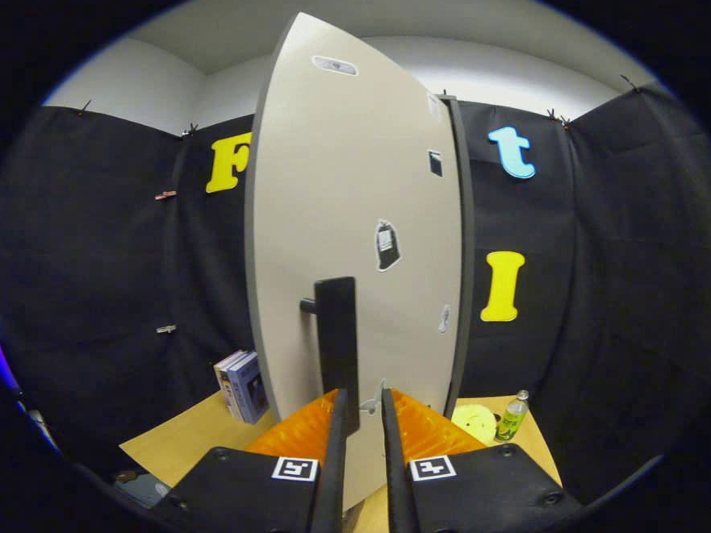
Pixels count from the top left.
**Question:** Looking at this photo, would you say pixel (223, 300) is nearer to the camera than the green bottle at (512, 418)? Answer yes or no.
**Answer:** No.

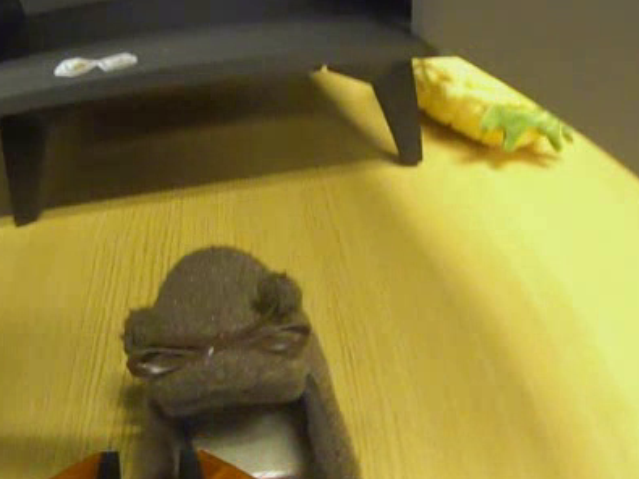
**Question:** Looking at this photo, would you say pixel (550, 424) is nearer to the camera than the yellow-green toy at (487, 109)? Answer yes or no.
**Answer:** Yes.

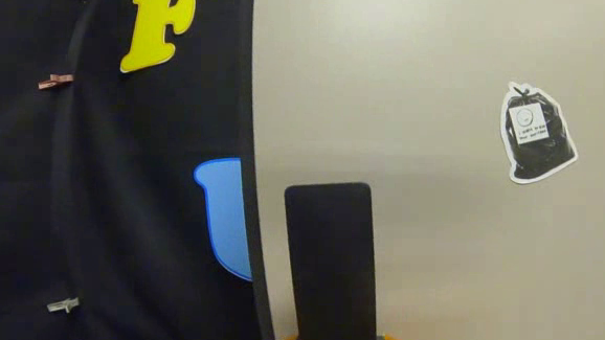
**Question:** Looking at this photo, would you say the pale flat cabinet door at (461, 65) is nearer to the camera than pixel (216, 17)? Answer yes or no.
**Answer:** Yes.

